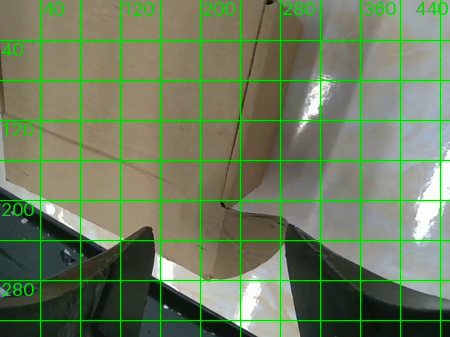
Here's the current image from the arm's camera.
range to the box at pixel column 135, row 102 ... 158 millimetres
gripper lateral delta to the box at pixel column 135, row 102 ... left: 44 millimetres
